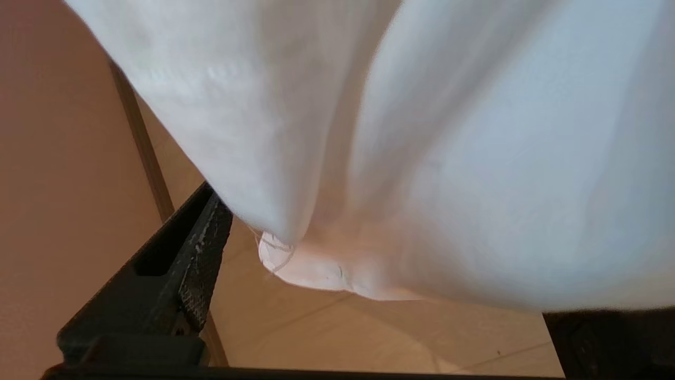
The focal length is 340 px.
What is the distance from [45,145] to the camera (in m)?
0.79

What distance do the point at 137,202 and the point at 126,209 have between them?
43 mm

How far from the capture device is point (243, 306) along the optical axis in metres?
0.83

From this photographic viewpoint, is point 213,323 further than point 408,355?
Yes

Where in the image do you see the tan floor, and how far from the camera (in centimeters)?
(327,333), 74.6 centimeters

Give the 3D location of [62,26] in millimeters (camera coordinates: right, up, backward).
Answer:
(-817, 498, -1011)

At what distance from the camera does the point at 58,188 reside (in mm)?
758

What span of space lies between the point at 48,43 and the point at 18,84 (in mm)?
210

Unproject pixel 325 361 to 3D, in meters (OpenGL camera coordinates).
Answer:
(-0.029, -0.362, -0.751)

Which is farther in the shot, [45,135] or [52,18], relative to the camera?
[52,18]

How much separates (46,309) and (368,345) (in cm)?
61.3

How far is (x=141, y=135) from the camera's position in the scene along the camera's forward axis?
1.02 m

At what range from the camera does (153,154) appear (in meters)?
1.00

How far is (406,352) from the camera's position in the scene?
67.8 cm

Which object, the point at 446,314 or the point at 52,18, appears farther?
the point at 52,18

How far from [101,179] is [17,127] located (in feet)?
0.62

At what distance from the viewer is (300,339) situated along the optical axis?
30.43 inches

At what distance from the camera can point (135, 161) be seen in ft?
3.20
